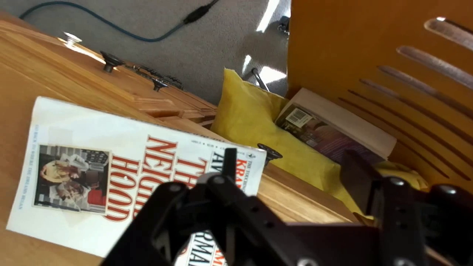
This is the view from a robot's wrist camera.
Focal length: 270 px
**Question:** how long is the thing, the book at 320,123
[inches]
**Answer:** about 6.7in

